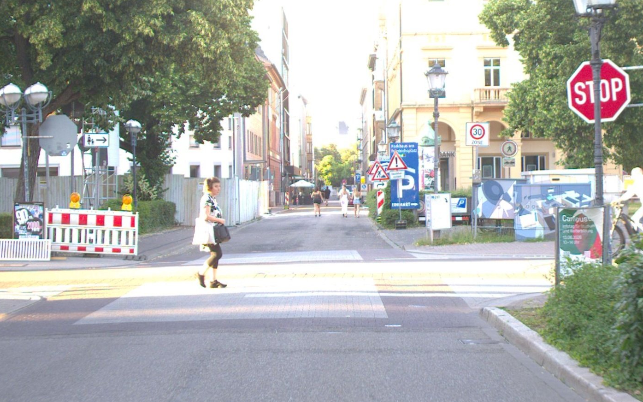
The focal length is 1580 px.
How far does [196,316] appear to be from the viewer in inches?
779

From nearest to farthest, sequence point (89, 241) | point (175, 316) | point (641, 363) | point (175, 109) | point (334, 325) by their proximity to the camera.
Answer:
point (641, 363) → point (334, 325) → point (175, 316) → point (89, 241) → point (175, 109)

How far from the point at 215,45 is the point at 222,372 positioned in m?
23.6

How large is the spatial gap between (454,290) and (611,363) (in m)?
11.0

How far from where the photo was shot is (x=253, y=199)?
71.8 meters

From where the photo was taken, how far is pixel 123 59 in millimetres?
38055

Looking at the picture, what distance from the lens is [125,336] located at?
17.4m

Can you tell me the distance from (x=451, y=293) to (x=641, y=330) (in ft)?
38.8

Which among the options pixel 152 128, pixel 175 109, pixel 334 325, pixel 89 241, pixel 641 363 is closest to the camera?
pixel 641 363

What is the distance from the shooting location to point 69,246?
36.3 metres

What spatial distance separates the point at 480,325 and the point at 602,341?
18.2 feet

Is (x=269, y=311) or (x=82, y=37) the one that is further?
(x=82, y=37)

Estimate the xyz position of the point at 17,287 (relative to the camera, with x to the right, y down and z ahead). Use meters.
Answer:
(-5.01, 1.41, 26.15)

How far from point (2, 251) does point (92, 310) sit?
46.9ft

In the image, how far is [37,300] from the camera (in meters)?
23.0

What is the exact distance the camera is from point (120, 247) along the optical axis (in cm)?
3605

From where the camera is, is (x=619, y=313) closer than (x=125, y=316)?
Yes

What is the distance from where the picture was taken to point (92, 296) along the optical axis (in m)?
23.6

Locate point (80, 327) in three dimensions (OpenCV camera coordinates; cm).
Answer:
(-285, 149, 1879)

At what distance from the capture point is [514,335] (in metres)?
17.0

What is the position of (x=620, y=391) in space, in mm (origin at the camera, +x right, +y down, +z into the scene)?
(2137, 1354, 11251)

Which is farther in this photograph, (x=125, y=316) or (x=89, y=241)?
(x=89, y=241)

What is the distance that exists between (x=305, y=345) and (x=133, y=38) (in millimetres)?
22728
